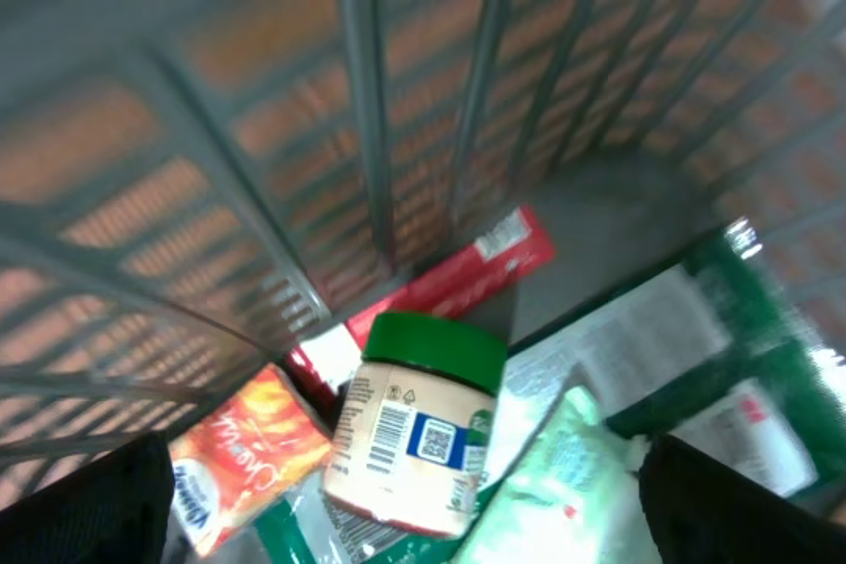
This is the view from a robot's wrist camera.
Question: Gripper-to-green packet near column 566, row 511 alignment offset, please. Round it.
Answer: The planar move that aligns the end effector with the green packet near column 566, row 511 is 7 centimetres to the right and 13 centimetres down.

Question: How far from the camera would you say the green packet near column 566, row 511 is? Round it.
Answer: Seen from the camera, the green packet near column 566, row 511 lies at a depth of 24 centimetres.

